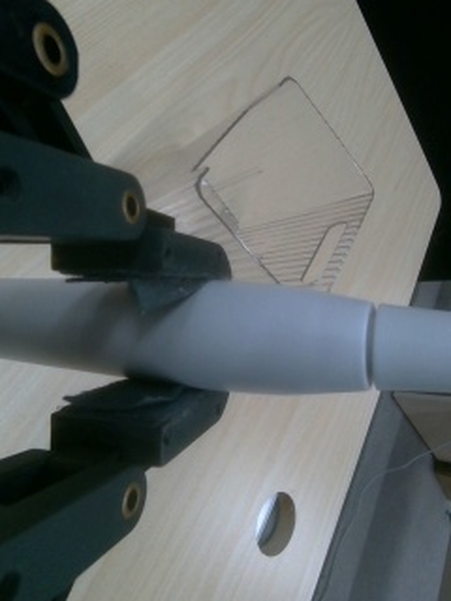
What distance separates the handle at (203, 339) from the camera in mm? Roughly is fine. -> 84 mm
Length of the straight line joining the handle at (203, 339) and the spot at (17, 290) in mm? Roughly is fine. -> 65 mm
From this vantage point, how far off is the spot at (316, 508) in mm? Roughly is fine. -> 386 mm
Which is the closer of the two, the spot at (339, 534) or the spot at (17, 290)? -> the spot at (17, 290)
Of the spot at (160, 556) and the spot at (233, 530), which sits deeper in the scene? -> the spot at (233, 530)
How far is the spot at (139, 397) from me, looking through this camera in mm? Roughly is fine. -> 84 mm
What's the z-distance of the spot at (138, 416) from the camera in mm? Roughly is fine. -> 76 mm
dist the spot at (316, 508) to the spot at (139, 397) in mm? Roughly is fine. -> 364 mm
